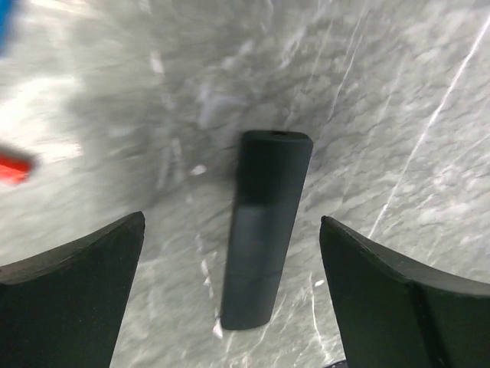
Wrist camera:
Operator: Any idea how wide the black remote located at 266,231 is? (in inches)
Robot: Probably around 1.6 in.
